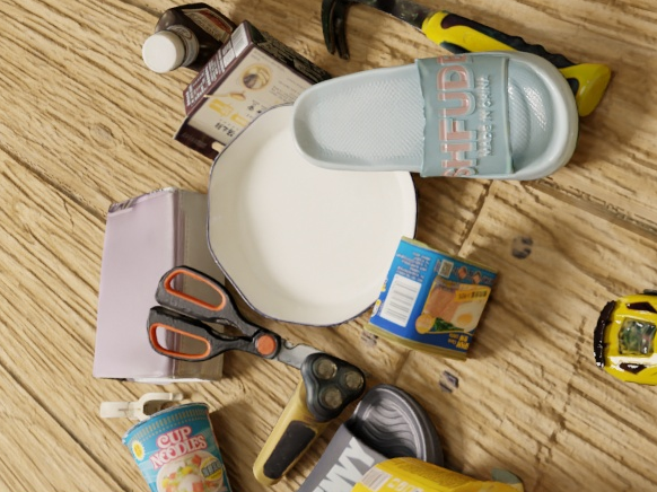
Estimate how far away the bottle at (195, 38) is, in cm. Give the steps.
Opposite edges: (206, 4), (160, 73)
Actual span across the view ≈ 8.4 cm
Span in pixels = √((206 - 160)² + (73 - 4)²) = 83 px
Focal length ≈ 1040 px
Depth = focal length · actual span / span in pixels = 1040 · 8.4 / 83 = 105.3 cm
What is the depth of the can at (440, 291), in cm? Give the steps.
Opposite edges: (384, 283), (480, 319)
Actual span across the view ≈ 8.6 cm
Span in pixels = √((480 - 384)² + (319 - 283)²) = 103 px
Depth = focal length · actual span / span in pixels = 1040 · 8.6 / 103 = 86.8 cm
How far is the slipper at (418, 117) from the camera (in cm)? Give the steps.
Opposite edges: (292, 117), (578, 117)
Actual span across the view ≈ 23.3 cm
Span in pixels = 578 - 292 = 286 px
Depth = focal length · actual span / span in pixels = 1040 · 23.3 / 286 = 84.7 cm
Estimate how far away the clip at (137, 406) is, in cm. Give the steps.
Opposite edges: (100, 415), (184, 398)
Actual span across the view ≈ 9.6 cm
Span in pixels = √((184 - 100)² + (415 - 398)²) = 86 px
Depth = focal length · actual span / span in pixels = 1040 · 9.6 / 86 = 116.1 cm
